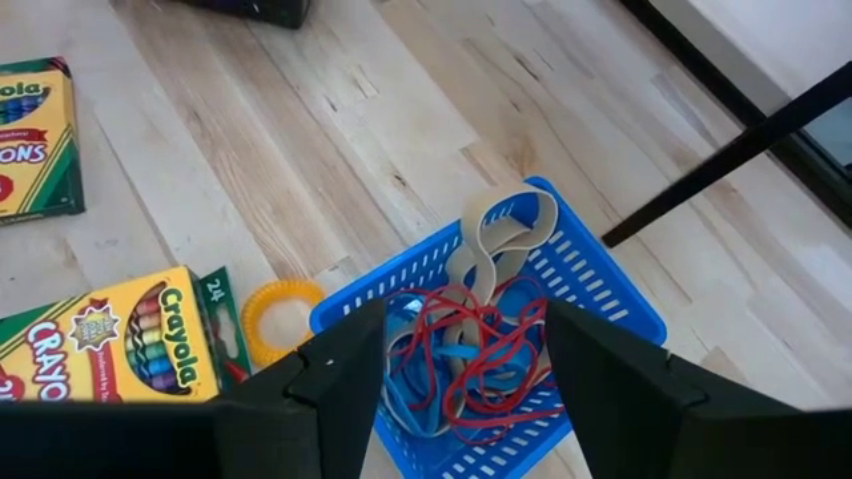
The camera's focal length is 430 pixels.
1. Point the gripper at the crayon box seen at (40, 159): going by the camera picture, up or down?
up
2. Is the blue bin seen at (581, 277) less than 6.8 cm from the gripper's fingertips? Write 1 for yes and 0 for no.
0
3. Would the gripper still be short of the crayon box seen at (40, 159) after advancing 36 cm in the direction it points? Write 1 for yes and 0 for no.
0
4. Could you tell me how far to the left or right the crayon box seen at (40, 159) is from the fingers? Answer in centimetres. Number only. Positive means left.
23.5
